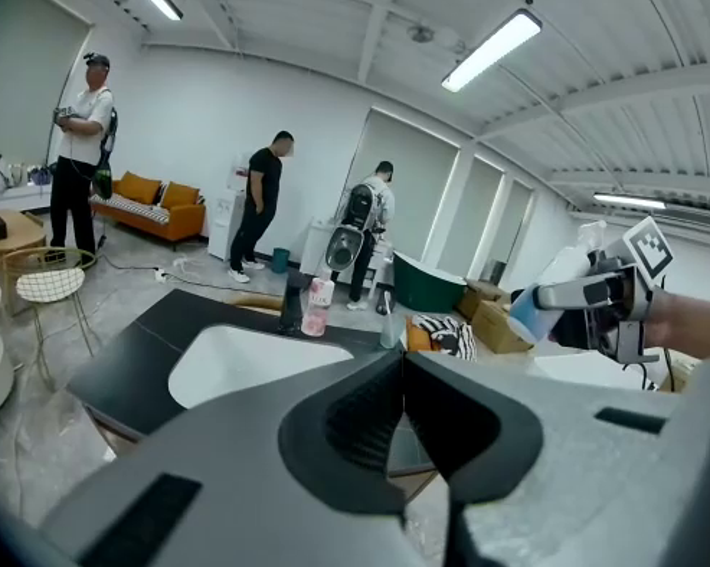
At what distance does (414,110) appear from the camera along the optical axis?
2.392 metres

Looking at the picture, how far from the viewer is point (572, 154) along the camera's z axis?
169.6cm

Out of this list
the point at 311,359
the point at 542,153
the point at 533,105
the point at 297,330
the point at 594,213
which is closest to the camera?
the point at 311,359

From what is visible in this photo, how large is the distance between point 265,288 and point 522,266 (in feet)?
13.704

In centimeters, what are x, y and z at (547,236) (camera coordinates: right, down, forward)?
(372.7, -80.4, 315.6)

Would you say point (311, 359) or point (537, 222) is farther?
point (537, 222)

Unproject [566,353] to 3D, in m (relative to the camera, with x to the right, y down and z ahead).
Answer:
(3.182, 1.253, 2.413)

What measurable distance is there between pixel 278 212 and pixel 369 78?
210.5cm

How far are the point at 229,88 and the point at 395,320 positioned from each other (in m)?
3.541

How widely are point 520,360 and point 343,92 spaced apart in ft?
13.494

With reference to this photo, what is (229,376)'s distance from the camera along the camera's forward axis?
0.475m

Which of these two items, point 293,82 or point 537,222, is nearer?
point 293,82

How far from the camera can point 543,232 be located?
3113mm

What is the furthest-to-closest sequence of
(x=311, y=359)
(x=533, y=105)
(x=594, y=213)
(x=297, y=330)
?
(x=594, y=213) > (x=533, y=105) > (x=297, y=330) > (x=311, y=359)

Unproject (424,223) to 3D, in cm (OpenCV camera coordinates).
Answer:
(102.5, -89.0, 305.5)

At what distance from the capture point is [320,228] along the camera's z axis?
7.974 ft

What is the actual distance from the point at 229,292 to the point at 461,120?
3496 millimetres

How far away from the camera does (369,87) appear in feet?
6.773

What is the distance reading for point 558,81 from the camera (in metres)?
0.847

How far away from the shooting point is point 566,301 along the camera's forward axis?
0.483 ft

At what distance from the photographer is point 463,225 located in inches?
123.62

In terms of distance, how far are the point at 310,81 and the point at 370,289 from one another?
2914 mm
